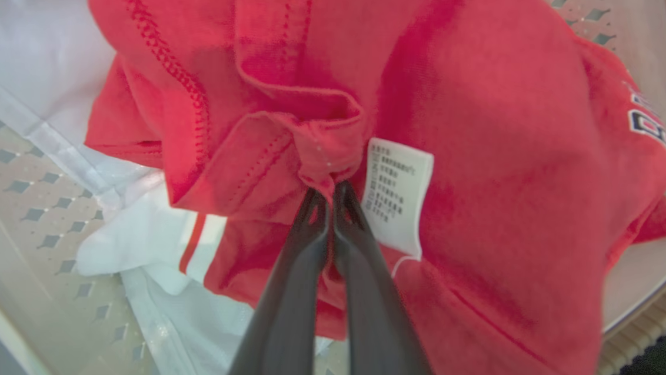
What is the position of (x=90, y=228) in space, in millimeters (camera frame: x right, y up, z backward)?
(-114, -19, -129)

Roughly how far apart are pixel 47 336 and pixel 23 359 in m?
0.010

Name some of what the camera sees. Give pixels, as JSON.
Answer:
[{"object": "small white label", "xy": [396, 192]}, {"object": "red clothing", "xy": [475, 116]}]

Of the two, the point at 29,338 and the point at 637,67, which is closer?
the point at 29,338

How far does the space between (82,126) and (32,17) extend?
0.166 ft

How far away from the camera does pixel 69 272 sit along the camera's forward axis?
0.113 m

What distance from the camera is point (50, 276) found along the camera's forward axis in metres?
0.106

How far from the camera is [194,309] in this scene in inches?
5.67

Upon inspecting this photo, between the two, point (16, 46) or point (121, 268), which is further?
point (121, 268)

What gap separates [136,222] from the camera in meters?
0.138

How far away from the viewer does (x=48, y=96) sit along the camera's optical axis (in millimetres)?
104

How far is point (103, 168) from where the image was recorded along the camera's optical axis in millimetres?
139

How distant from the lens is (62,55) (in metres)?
0.098

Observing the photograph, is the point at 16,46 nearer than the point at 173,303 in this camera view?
Yes

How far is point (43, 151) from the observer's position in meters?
0.114

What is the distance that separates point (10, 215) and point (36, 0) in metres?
0.078

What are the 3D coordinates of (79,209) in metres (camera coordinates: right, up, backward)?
(-0.118, -0.010, -0.126)

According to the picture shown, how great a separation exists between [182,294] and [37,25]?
0.127m
